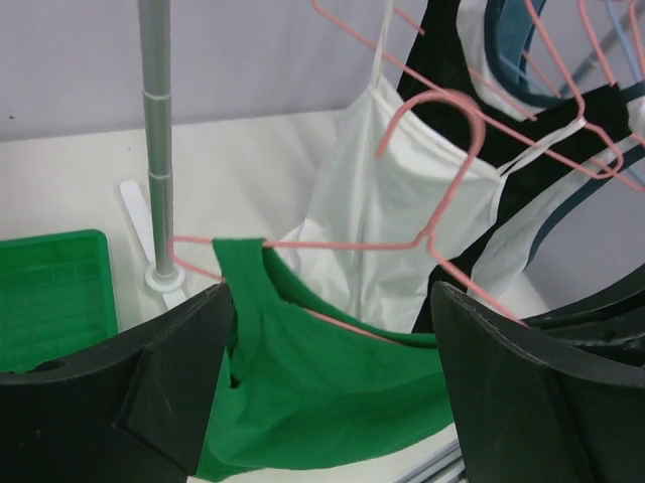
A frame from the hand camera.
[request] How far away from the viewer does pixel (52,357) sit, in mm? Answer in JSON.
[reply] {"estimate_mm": 497}
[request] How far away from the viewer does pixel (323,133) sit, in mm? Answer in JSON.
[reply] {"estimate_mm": 870}
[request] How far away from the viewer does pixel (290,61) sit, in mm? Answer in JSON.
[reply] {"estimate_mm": 766}
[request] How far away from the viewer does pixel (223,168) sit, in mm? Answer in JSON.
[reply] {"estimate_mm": 738}
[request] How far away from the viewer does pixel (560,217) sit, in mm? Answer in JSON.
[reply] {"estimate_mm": 506}
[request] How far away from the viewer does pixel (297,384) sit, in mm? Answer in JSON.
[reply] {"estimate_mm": 367}
